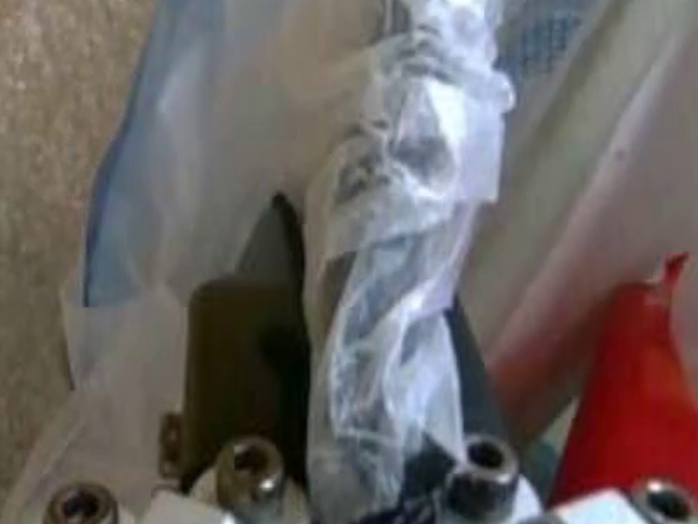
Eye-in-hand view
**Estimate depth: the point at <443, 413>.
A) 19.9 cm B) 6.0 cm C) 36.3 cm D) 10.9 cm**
D

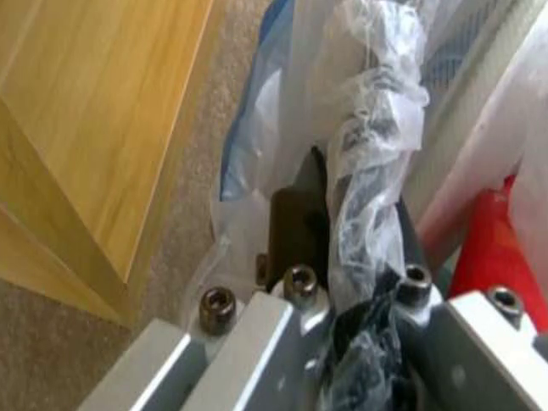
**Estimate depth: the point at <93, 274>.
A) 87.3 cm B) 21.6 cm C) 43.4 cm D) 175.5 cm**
B

